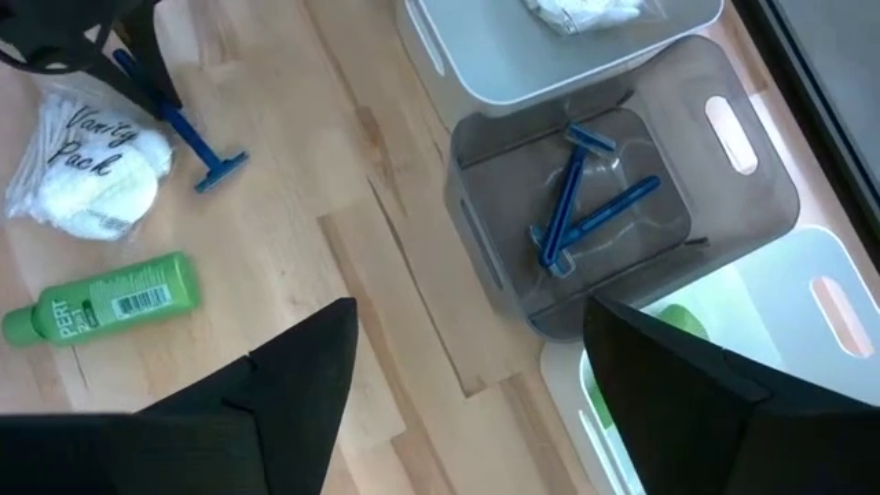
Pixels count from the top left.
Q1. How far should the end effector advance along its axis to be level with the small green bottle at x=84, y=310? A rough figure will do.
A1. 0.13 metres

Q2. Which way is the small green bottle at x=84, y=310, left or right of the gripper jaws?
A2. left

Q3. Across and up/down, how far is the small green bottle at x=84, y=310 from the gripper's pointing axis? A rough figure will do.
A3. 0.21 metres to the left / 0.07 metres down

